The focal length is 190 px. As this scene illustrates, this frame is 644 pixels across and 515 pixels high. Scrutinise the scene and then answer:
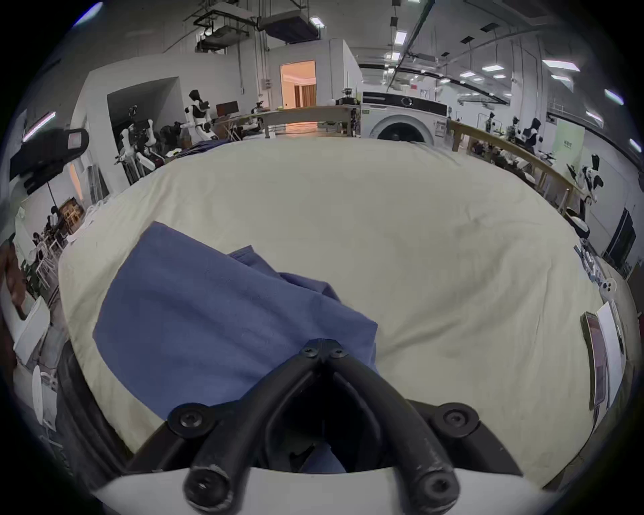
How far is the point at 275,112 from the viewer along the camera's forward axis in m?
1.188

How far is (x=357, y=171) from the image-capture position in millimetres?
370

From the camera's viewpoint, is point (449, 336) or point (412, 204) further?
point (412, 204)

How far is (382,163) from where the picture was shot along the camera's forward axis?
16.54 inches

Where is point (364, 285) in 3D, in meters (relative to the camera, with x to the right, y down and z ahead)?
(0.038, 0.025, 0.165)

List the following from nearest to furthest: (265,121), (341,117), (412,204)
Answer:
(412,204)
(341,117)
(265,121)

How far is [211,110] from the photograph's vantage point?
3445 mm

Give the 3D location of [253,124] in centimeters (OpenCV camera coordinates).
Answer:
(-131.4, -253.7, 292.3)

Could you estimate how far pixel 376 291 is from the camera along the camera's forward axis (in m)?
0.160

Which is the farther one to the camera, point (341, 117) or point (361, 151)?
point (341, 117)

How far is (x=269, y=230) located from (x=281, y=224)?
1.8 cm

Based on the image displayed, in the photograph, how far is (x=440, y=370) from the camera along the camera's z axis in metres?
0.105

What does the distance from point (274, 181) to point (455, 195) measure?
1.160ft

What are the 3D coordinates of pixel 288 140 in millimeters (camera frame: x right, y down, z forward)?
(-150, -526, 748)

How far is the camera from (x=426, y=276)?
0.552 feet

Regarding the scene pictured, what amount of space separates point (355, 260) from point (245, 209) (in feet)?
0.613

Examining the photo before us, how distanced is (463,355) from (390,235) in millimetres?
149

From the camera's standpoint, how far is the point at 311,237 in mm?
215

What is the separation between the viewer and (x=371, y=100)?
0.926m

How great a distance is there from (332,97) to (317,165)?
19.857 ft

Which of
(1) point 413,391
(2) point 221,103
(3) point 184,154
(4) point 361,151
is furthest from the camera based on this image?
(2) point 221,103

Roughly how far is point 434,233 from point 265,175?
345 mm

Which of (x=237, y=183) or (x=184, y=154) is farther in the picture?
(x=184, y=154)
